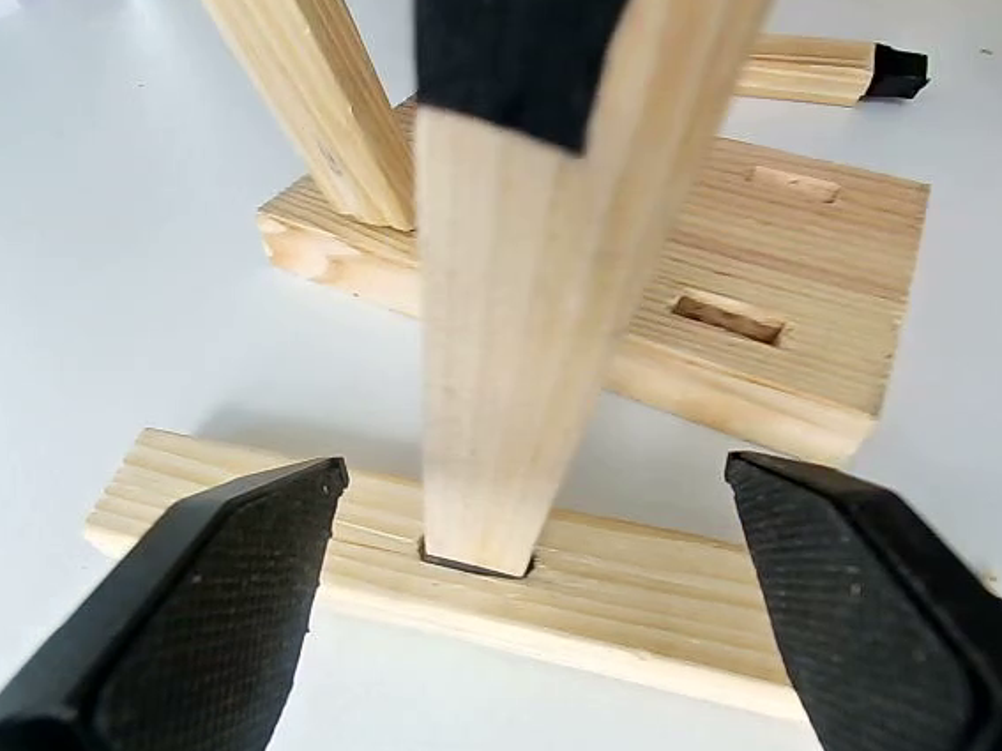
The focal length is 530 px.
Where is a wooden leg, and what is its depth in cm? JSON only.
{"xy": [287, 27], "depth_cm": 14.4}
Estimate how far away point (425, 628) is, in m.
0.14
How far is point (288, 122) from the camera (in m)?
0.17
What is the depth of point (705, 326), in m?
0.17
